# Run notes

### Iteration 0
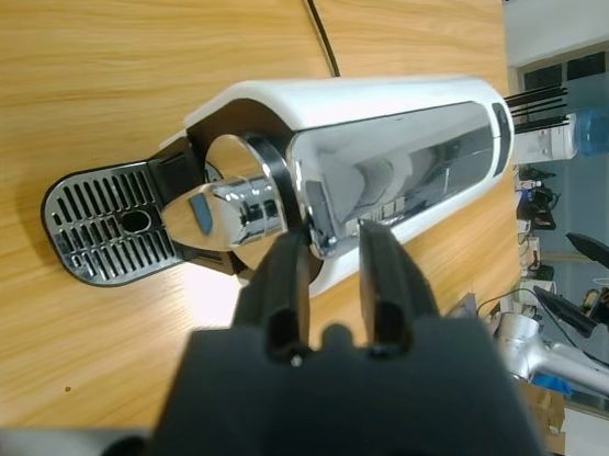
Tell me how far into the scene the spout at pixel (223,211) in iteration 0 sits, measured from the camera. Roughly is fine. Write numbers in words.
one hundred forty-five millimetres

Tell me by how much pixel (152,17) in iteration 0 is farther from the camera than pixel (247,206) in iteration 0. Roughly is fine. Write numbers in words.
one hundred forty millimetres


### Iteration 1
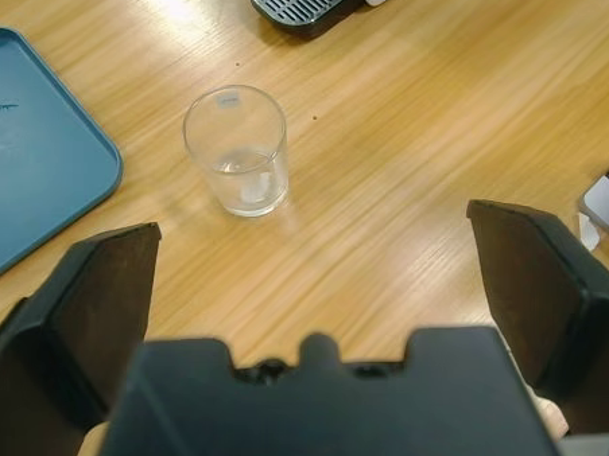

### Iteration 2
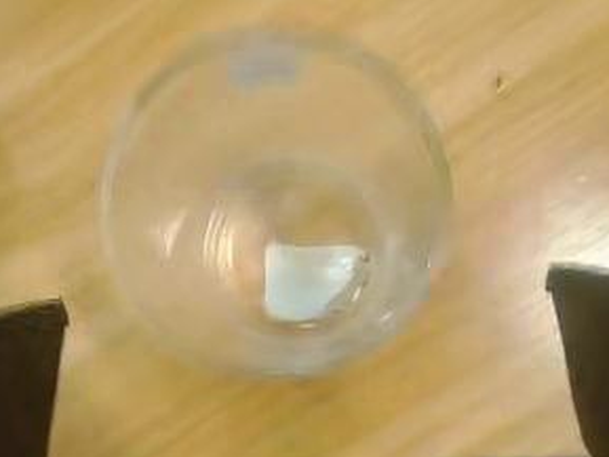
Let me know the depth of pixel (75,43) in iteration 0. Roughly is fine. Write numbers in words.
two hundred fifty-two millimetres

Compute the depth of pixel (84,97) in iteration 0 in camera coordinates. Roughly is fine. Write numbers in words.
two hundred fifty-six millimetres

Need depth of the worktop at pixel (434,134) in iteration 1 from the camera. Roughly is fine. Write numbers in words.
three hundred seventy-seven millimetres

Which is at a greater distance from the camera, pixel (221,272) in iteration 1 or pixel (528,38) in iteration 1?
pixel (528,38) in iteration 1

